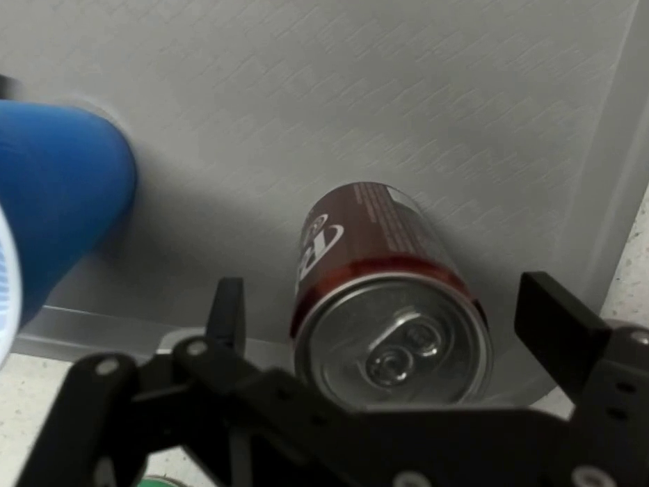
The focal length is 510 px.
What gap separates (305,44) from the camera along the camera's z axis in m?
0.212

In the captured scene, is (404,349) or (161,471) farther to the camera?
(161,471)

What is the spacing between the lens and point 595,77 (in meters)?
0.218

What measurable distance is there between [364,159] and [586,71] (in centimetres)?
9.6

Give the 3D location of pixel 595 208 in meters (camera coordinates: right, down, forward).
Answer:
(0.115, -0.015, 0.227)

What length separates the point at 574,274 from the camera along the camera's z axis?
0.236m

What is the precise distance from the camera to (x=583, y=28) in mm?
212

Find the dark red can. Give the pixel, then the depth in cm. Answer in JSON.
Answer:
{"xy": [385, 285], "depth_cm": 13.5}

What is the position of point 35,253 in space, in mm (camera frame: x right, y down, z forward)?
(-75, 3, 126)

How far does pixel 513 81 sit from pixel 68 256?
0.609ft

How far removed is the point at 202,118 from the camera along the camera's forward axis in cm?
22.1

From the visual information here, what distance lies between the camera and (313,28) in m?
0.210

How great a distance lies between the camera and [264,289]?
0.248 m

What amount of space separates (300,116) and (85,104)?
0.096 m

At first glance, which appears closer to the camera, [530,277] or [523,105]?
[530,277]

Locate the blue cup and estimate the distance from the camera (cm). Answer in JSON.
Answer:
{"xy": [17, 195], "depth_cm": 12.3}

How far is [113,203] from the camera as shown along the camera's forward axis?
202 millimetres

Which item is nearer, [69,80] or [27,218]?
[27,218]

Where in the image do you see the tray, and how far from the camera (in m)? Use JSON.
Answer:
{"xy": [392, 97], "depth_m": 0.219}

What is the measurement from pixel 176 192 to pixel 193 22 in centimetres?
7.4
